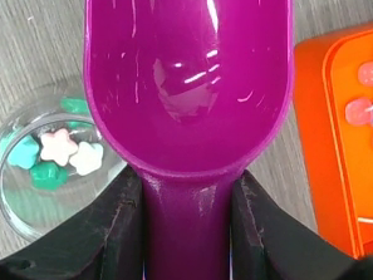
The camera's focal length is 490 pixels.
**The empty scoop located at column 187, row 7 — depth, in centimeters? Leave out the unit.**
14.2

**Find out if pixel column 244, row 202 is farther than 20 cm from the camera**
nope

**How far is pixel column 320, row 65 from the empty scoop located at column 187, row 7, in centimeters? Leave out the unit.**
21.1

